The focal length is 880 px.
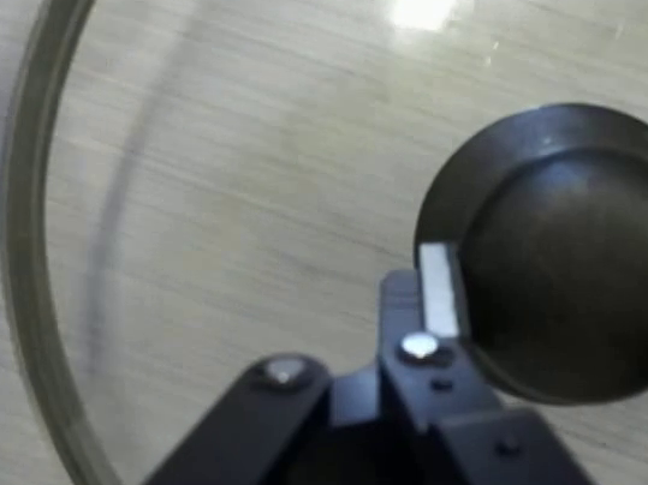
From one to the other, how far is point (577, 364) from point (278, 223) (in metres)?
0.108

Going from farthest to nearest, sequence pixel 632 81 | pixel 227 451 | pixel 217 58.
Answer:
pixel 217 58
pixel 632 81
pixel 227 451

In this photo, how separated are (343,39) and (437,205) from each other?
0.281 feet

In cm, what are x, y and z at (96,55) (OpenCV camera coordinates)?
(-6.2, -5.2, 24.9)

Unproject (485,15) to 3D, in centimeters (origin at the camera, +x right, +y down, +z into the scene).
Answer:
(4.2, -6.0, 22.6)

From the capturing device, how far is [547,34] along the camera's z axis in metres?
0.223

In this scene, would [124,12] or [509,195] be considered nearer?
[509,195]

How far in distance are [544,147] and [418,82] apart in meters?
0.082

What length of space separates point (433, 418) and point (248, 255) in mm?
141

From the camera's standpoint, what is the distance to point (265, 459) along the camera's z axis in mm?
103

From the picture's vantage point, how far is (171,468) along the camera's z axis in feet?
0.337

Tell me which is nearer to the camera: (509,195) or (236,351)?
(509,195)

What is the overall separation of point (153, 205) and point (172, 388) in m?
0.050

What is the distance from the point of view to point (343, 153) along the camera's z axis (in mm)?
236

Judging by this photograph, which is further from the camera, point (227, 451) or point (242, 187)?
point (242, 187)

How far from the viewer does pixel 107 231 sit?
251mm

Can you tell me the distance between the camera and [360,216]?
0.236 metres

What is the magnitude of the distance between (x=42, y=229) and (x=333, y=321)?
0.250ft

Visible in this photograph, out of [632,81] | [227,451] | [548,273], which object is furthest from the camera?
[632,81]

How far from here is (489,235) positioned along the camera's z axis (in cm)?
15.2

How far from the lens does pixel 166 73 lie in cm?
24.5

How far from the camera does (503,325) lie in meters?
0.153

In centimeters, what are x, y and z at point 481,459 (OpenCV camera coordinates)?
(1.7, 2.3, 9.5)
